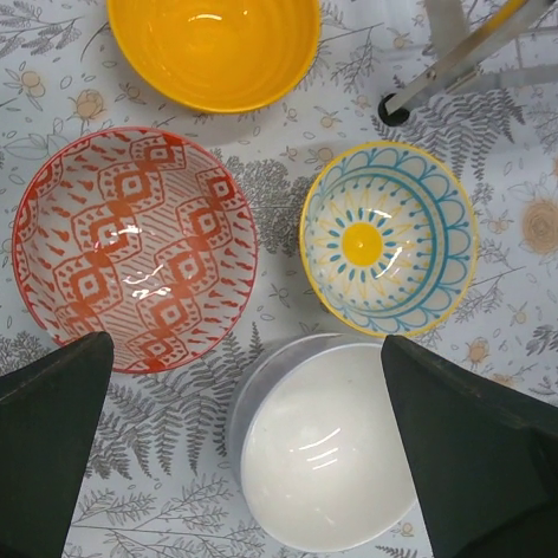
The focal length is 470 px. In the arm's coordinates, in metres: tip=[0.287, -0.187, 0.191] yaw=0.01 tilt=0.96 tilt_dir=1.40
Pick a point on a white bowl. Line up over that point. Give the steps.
White bowl: pixel (322, 440)
Going straight down, the gripper lands at: (202, 332)
Gap right in the picture ≈ 0.083 m
Gap up in the picture ≈ -0.071 m
Picture right, in the arm's axes = (cos(yaw), sin(yaw)) = (cos(0.01), sin(0.01)) = (1.000, 0.010)
Picture up, in the arm's axes = (-sin(yaw), cos(yaw)) = (-0.010, 1.000)
Move = gap right × picture right + gap up × picture up = 0.083 × (1.000, 0.010) + (-0.071) × (-0.010, 1.000) = (0.084, -0.070) m
Target = tip + move = (0.287, -0.187) + (0.084, -0.070) = (0.371, -0.257) m
Length of the move = √(0.084² + (-0.070)²) = 0.109 m
Lined up already (within 0.02 m)? 0.109 ≥ 0.02, so no
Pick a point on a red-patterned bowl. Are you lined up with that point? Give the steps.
Red-patterned bowl: pixel (132, 248)
Going straight down, the gripper lands at: (202, 332)
Gap right in the picture ≈ -0.037 m
Gap up in the picture ≈ 0.046 m
Picture right, in the arm's axes = (cos(yaw), sin(yaw)) = (cos(0.01), sin(0.01)) = (1.000, 0.010)
Picture up, in the arm's axes = (-sin(yaw), cos(yaw)) = (-0.010, 1.000)
Move = gap right × picture right + gap up × picture up = -0.037 × (1.000, 0.010) + 0.046 × (-0.010, 1.000) = (-0.037, 0.046) m
Target = tip + move = (0.287, -0.187) + (-0.037, 0.046) = (0.250, -0.141) m
Length of the move = √((-0.037)² + 0.046²) = 0.059 m
Lined up (within 0.02 m)? 0.059 ≥ 0.02, so no
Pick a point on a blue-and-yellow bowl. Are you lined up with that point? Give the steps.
Blue-and-yellow bowl: pixel (389, 239)
Going straight down, the gripper lands at: (202, 332)
Gap right in the picture ≈ 0.143 m
Gap up in the picture ≈ 0.065 m
Picture right, in the arm's axes = (cos(yaw), sin(yaw)) = (cos(0.01), sin(0.01)) = (1.000, 0.010)
Picture up, in the arm's axes = (-sin(yaw), cos(yaw)) = (-0.010, 1.000)
Move = gap right × picture right + gap up × picture up = 0.143 × (1.000, 0.010) + 0.065 × (-0.010, 1.000) = (0.142, 0.066) m
Target = tip + move = (0.287, -0.187) + (0.142, 0.066) = (0.429, -0.121) m
Length of the move = √(0.142² + 0.066²) = 0.157 m
Lined up (within 0.02 m)? 0.157 ≥ 0.02, so no
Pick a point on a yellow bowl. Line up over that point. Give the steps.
Yellow bowl: pixel (213, 47)
Going straight down, the gripper lands at: (202, 332)
Gap right in the picture ≈ 0.012 m
Gap up in the picture ≈ 0.187 m
Picture right, in the arm's axes = (cos(yaw), sin(yaw)) = (cos(0.01), sin(0.01)) = (1.000, 0.010)
Picture up, in the arm's axes = (-sin(yaw), cos(yaw)) = (-0.010, 1.000)
Move = gap right × picture right + gap up × picture up = 0.012 × (1.000, 0.010) + 0.187 × (-0.010, 1.000) = (0.010, 0.187) m
Target = tip + move = (0.287, -0.187) + (0.010, 0.187) = (0.297, 0.000) m
Length of the move = √(0.010² + 0.187²) = 0.187 m
Lined up already (within 0.02 m)? 0.187 ≥ 0.02, so no
